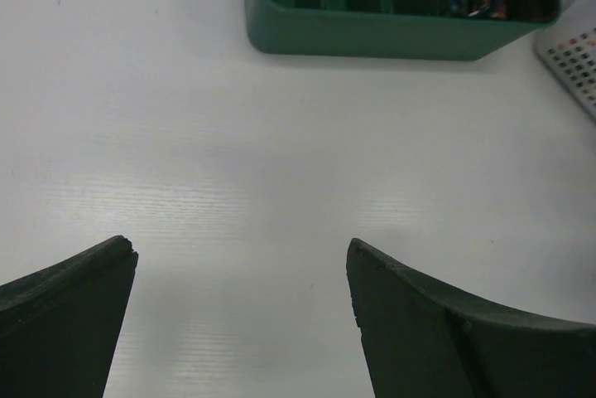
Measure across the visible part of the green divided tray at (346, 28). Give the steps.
Real span ~ 27.5 cm
Opposite edges: (247, 30), (532, 30)
Apparent span = 532 - 247 = 285 px
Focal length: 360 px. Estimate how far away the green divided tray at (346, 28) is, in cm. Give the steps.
Depth = focal length * real span / apparent span = 360 * 27.5 / 285 = 34.7 cm
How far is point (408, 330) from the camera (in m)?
0.088
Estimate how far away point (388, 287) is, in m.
0.101
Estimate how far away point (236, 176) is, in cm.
35.0
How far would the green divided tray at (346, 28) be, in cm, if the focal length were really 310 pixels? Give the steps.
Depth = focal length * real span / apparent span = 310 * 27.5 / 285 = 29.9 cm
